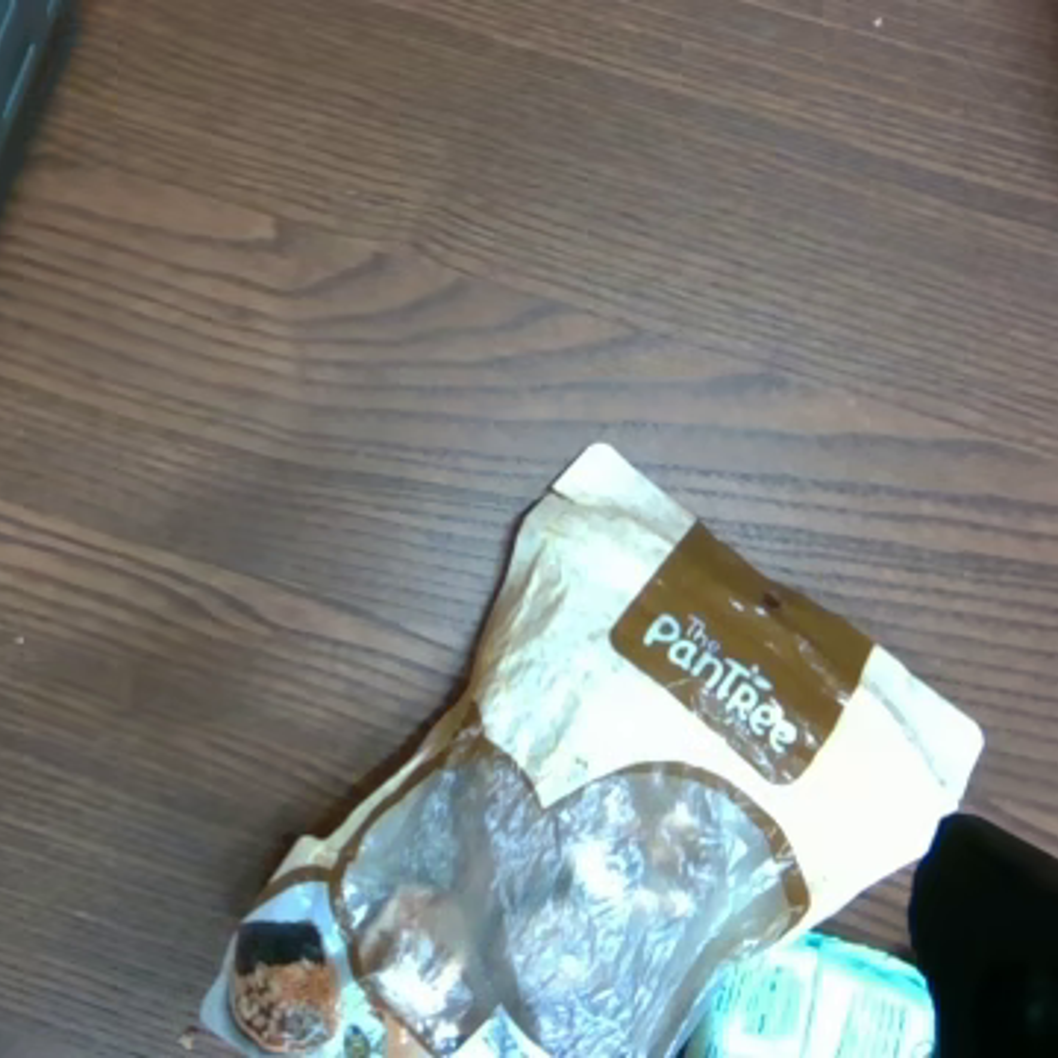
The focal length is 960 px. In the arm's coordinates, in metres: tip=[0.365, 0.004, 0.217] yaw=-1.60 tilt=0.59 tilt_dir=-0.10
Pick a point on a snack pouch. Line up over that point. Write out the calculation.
Snack pouch: at (689, 765)
Where the gripper would land: (367, 719)
Offset right in the picture ≈ 0.095 m
Offset up in the picture ≈ -0.010 m
Picture right, in the arm's axes = (cos(yaw), sin(yaw)) = (cos(-1.60), sin(-1.60)) = (-0.029, -1.000)
Picture up, in the arm's axes = (-sin(yaw), cos(yaw)) = (1.000, -0.029)
Move = offset right × picture right + offset up × picture up = 0.095 × (-0.029, -1.000) + (-0.010) × (1.000, -0.029) = (-0.013, -0.095) m
Goal = tip + move = (0.365, 0.004) + (-0.013, -0.095) = (0.352, -0.091) m
Length of the move = √((-0.013)² + (-0.095)²) = 0.096 m
Lined up before moving (within 0.02 m)? 0.096 ≥ 0.02, so no
